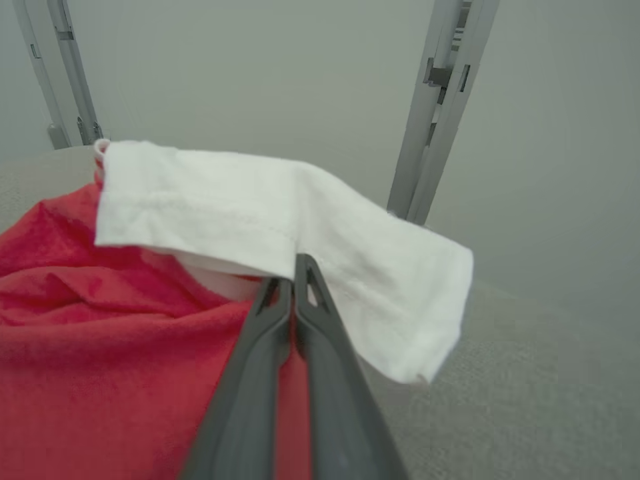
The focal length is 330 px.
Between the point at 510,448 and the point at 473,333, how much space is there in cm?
8.3

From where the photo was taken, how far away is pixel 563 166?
17.78 inches

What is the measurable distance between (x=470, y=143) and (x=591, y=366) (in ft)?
1.06

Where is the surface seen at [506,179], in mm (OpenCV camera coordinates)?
(257, -84, 484)

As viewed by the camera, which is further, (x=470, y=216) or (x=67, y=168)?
(x=470, y=216)

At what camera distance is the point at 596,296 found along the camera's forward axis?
1.685 feet

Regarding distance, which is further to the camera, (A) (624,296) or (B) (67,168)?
(A) (624,296)

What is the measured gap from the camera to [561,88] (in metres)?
0.41

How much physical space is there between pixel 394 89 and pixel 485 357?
0.40 m

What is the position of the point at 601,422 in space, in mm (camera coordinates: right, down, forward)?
(171, 111, 213)

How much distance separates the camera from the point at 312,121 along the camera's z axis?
0.58 m

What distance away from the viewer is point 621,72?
0.39m

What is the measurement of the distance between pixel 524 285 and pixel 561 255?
0.07m

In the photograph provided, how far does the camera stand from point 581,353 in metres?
0.26

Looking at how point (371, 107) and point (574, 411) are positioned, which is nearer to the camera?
point (574, 411)

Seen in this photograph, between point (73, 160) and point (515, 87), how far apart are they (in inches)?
23.37

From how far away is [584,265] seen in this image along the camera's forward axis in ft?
1.64

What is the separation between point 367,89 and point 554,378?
1.430 ft

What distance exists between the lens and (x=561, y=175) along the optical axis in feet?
1.50

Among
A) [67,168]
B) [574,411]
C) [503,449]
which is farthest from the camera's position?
[67,168]

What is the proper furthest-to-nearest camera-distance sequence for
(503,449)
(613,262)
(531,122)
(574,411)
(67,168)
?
(613,262)
(531,122)
(67,168)
(574,411)
(503,449)

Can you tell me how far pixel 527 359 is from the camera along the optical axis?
24.7 cm

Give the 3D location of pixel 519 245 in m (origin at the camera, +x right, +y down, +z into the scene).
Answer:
(0.296, 0.008, 0.523)
